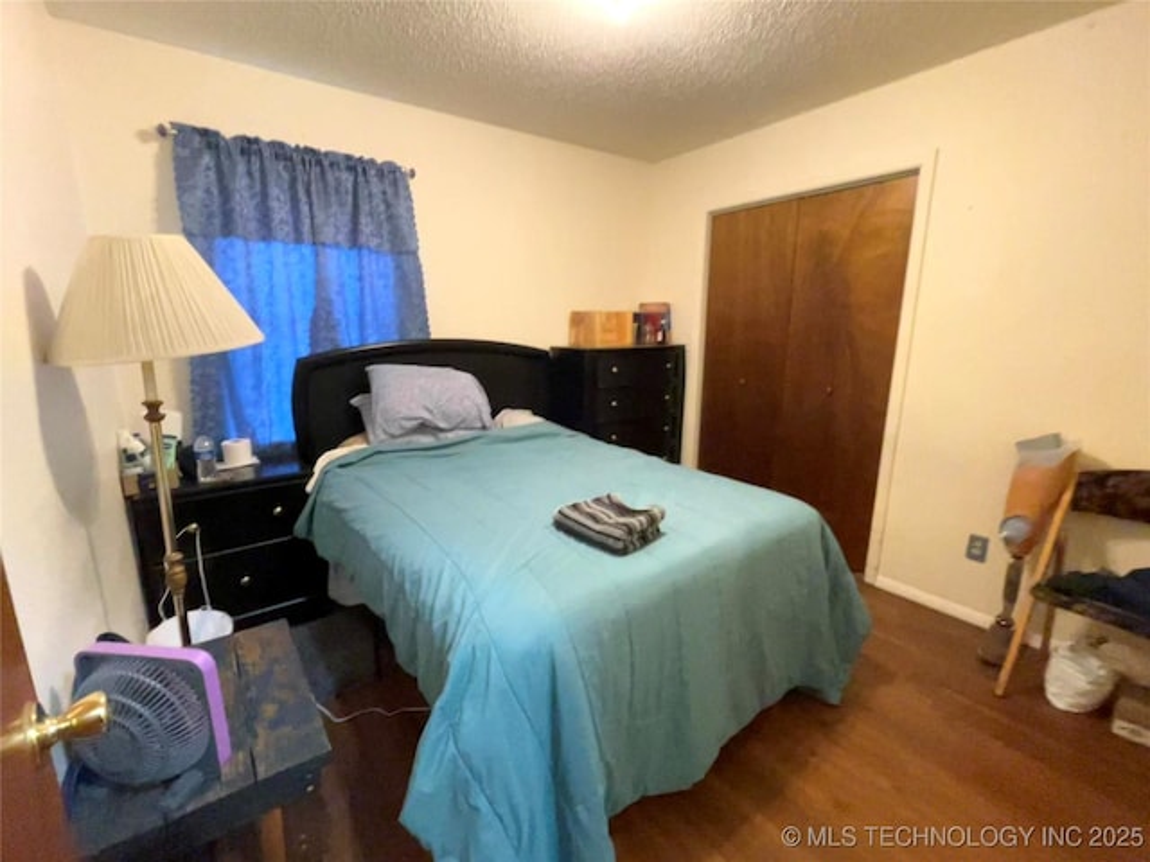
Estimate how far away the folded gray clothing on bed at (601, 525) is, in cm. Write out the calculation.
Opposite edges: (556, 510), (659, 537)
Physical size: about 28.7 cm
Size in the image = sqrt((659 - 556)^2 + (537 - 510)^2) = 106 px
Focal length: about 530 px
Depth = focal length * physical size / size in the image = 530 * 28.7 / 106 = 143.5 cm
